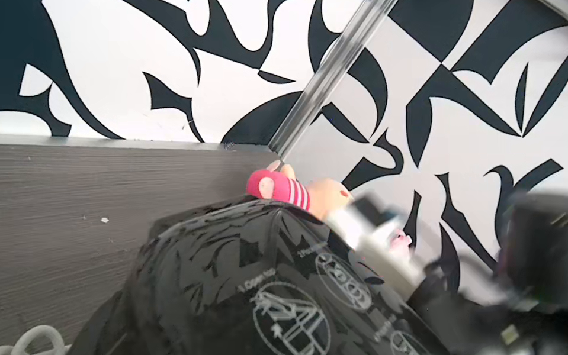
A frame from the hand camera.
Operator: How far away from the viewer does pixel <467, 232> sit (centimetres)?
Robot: 64.9cm.
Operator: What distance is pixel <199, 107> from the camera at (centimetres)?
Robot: 62.7cm.
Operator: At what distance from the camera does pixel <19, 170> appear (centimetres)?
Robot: 39.0cm.
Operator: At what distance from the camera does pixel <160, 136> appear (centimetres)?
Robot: 61.0cm.
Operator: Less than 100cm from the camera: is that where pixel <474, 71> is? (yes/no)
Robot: Yes.
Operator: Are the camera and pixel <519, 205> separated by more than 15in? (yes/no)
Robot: No.
